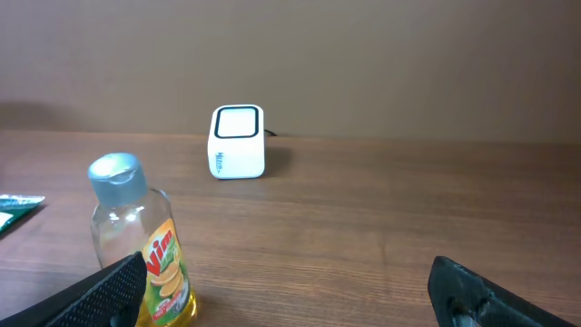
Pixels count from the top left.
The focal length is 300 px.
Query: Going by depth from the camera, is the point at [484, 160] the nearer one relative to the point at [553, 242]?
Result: Nope
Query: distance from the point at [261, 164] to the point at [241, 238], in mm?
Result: Best guess: 149 mm.
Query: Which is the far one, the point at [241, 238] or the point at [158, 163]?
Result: I'd go with the point at [158, 163].
